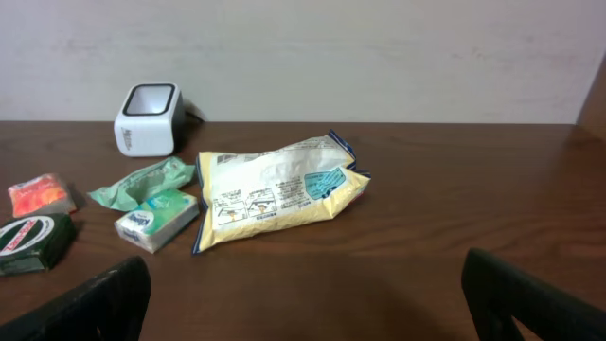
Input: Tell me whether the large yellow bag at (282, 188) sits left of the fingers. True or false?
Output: True.
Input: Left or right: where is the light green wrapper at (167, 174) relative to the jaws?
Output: Left.
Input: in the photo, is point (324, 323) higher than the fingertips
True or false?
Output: False.
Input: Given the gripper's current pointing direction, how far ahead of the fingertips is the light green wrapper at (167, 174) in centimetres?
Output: 28.3 cm.
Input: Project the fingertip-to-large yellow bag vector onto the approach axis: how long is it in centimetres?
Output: 22.1 cm.
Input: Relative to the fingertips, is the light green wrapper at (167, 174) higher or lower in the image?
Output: Higher.
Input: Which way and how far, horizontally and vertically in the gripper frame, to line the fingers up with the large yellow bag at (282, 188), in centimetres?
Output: Left by 2.0 cm; down by 8.6 cm.
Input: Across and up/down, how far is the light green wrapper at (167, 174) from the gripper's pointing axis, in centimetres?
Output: Left by 17.3 cm; down by 9.9 cm.
